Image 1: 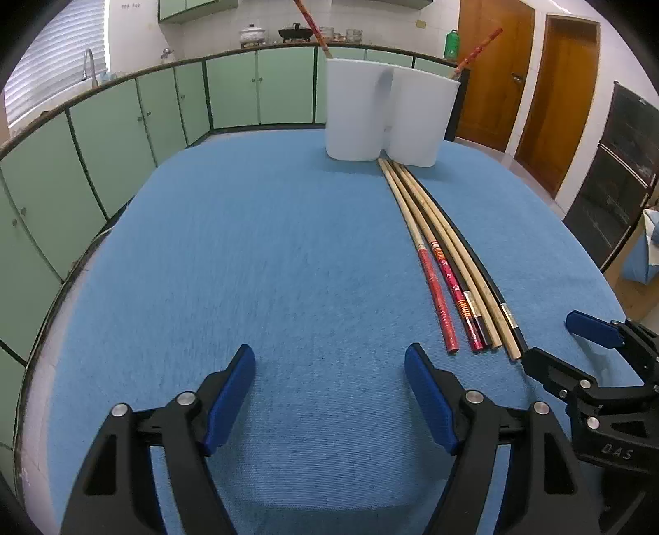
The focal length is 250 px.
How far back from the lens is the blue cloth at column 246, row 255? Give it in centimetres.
16.8
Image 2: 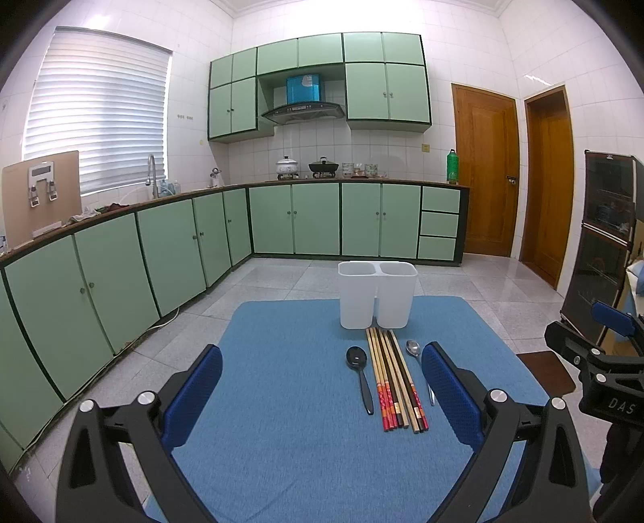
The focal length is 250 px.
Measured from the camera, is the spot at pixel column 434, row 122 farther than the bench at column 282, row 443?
yes
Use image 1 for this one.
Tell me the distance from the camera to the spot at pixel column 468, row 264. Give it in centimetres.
16.5
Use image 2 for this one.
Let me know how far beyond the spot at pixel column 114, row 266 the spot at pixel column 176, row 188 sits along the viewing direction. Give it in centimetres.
92.3
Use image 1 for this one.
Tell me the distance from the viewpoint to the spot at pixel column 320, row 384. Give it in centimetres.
11.6
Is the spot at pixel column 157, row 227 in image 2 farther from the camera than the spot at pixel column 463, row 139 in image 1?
no
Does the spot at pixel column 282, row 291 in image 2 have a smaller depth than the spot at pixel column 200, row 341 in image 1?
no
